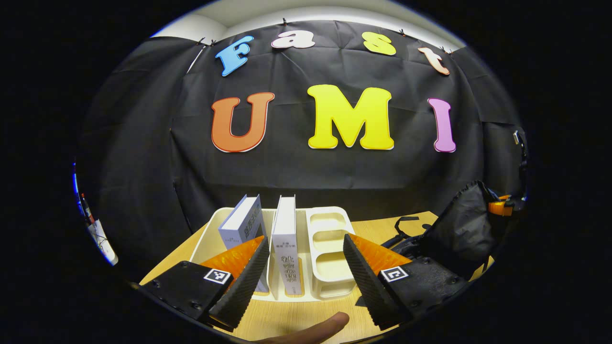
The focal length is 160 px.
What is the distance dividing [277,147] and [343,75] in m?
0.462

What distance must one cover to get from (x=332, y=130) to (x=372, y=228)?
0.483 meters

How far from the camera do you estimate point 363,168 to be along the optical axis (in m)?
0.568

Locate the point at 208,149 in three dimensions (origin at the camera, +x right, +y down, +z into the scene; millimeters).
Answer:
(-442, -127, 577)

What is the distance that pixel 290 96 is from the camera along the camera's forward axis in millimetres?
551

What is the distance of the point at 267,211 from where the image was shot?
36.9 centimetres

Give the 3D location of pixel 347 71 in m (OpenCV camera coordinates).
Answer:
(0.184, -0.506, 0.495)

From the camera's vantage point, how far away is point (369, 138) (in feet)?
1.787

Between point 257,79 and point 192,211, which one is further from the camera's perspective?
point 192,211

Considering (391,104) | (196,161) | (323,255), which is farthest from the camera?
(196,161)

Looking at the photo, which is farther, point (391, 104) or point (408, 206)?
point (408, 206)

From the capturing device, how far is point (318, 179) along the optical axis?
23.11 inches

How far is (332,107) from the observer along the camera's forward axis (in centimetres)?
53.9

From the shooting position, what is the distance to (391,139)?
53.0 cm

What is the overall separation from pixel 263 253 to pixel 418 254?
17.70 inches

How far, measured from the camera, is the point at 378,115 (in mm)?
518

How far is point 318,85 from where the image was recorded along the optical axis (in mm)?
525

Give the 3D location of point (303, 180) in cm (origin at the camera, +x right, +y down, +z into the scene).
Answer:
(-0.9, 2.9, 59.0)

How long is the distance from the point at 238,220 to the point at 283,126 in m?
0.469

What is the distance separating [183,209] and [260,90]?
81.5 cm

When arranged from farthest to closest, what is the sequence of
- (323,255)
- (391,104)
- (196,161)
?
(196,161)
(391,104)
(323,255)

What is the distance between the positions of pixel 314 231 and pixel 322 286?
14.0 cm

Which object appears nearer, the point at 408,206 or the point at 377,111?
the point at 377,111
